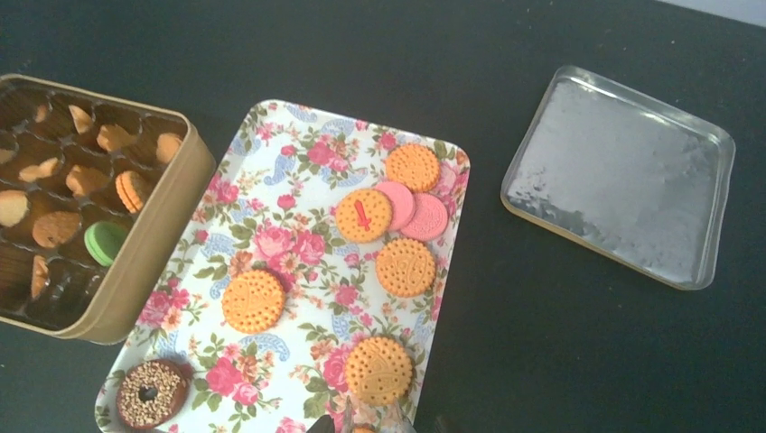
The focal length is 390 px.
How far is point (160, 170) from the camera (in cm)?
30.6
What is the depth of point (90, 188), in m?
0.30
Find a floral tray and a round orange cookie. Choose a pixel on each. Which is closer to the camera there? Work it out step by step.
Floral tray: at (307, 153), depth ≈ 36.4 cm
Round orange cookie: at (254, 295), depth ≈ 29.7 cm
Compare the depths: 29.7 < 36.4
Answer: round orange cookie
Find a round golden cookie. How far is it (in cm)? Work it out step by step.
Location: (365, 211)
Edges: (335, 215), (392, 215)
Apparent size = 392 − 335 = 57 px
Real size ≈ 4.9 cm
Depth = focal length × real size / apparent size = 390 × 4.9 / 57 = 33.5 cm
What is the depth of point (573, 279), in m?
0.32
